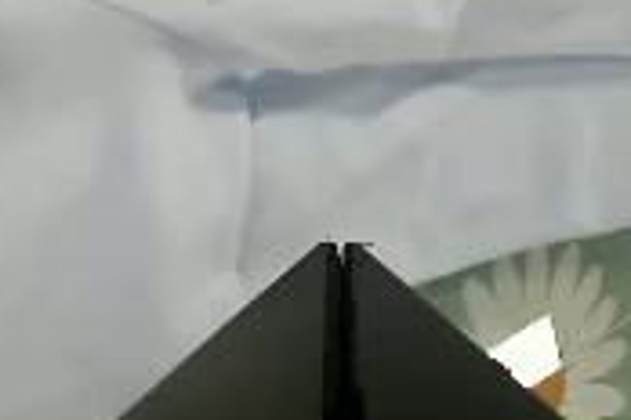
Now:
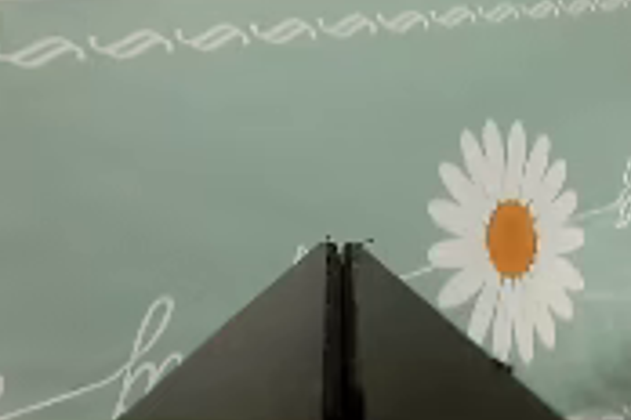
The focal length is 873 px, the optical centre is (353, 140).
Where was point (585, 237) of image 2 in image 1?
[627, 345]
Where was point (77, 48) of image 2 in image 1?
out of view
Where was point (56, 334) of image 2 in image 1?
out of view
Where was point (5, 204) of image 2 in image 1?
out of view
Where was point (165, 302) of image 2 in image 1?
out of view
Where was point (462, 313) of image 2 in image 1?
out of view
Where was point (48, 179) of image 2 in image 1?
out of view
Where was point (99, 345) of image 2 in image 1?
out of view
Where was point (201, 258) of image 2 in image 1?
out of view
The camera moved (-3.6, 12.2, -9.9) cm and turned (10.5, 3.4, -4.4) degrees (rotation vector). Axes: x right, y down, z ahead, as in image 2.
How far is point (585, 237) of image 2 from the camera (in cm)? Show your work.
Same point in image 1: (627, 345)
Lens distortion: small
Without the rotation = (627, 345) rotated by (-10.5, -3.4, 4.4) degrees = (563, 538)
Disparity in y = 538 - 237 = 301 px
Pixels from centre = 538 - 140 = 398 px
Depth = (focal length * move down - pixels from centre * move ahead) / disparity = (873 * 12.2 - 398 * (-9.9)) / 301 = (10650.6 - (-3940.2)) / 301 = 14590.8 / 301 = 48.5 cm
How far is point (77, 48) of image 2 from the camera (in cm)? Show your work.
Same point in image 1: out of view, so can't triangulate
Depth by eye ~ 30.7 cm
